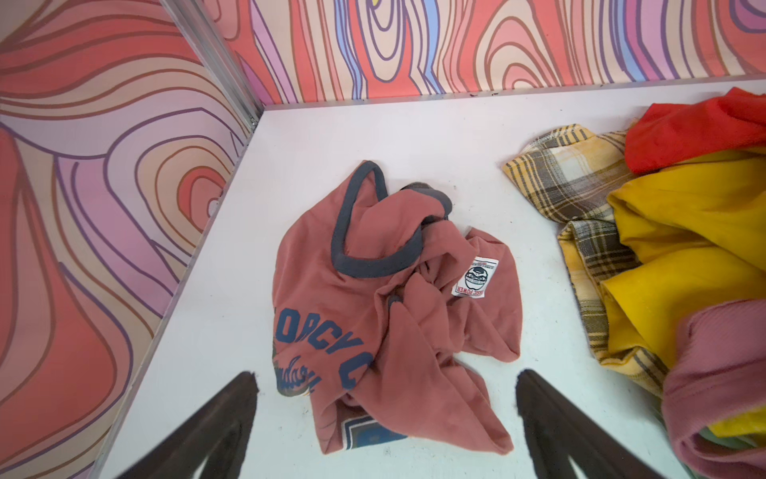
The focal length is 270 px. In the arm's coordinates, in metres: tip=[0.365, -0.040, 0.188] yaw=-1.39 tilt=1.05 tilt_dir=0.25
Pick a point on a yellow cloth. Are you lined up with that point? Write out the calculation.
Yellow cloth: at (690, 212)
Where the gripper would land if lowered vertically: (401, 404)
Offset right in the picture ≈ 0.227 m
Offset up in the picture ≈ 0.113 m
Picture right, in the arm's axes = (cos(yaw), sin(yaw)) = (cos(-1.39), sin(-1.39)) = (0.180, -0.984)
Picture up, in the arm's axes = (-sin(yaw), cos(yaw)) = (0.984, 0.180)
Move = offset right × picture right + offset up × picture up = 0.227 × (0.180, -0.984) + 0.113 × (0.984, 0.180) = (0.152, -0.203) m
New position = tip + move = (0.365, -0.040) + (0.152, -0.203) = (0.517, -0.243) m
Length of the move = √(0.152² + (-0.203)²) = 0.254 m
Lined up (within 0.02 m)? 0.254 ≥ 0.02, so no
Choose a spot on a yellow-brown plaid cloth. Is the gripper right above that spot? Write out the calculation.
Yellow-brown plaid cloth: at (570, 167)
Where the gripper would land if lowered vertically: (401, 404)
Offset right in the picture ≈ 0.209 m
Offset up in the picture ≈ 0.225 m
Picture right, in the arm's axes = (cos(yaw), sin(yaw)) = (cos(-1.39), sin(-1.39)) = (0.180, -0.984)
Picture up, in the arm's axes = (-sin(yaw), cos(yaw)) = (0.984, 0.180)
Move = offset right × picture right + offset up × picture up = 0.209 × (0.180, -0.984) + 0.225 × (0.984, 0.180) = (0.259, -0.165) m
New position = tip + move = (0.365, -0.040) + (0.259, -0.165) = (0.624, -0.205) m
Length of the move = √(0.259² + (-0.165)²) = 0.307 m
Lined up (within 0.02 m)? 0.307 ≥ 0.02, so no
